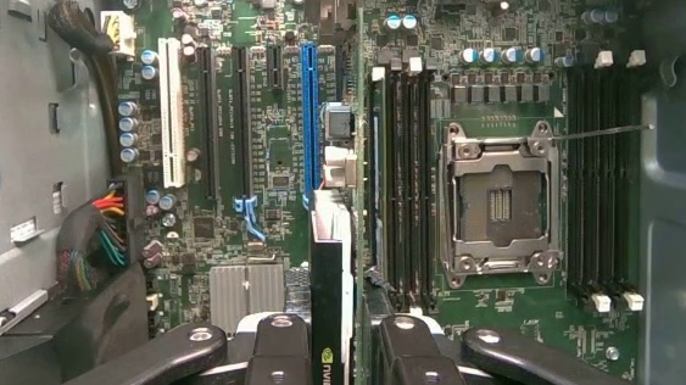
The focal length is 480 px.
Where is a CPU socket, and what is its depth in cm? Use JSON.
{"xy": [498, 215], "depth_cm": 29.5}
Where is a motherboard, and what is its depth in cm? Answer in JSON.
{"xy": [479, 76], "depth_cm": 29.2}
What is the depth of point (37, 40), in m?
0.215
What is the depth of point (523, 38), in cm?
29.3
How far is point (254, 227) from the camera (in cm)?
28.8
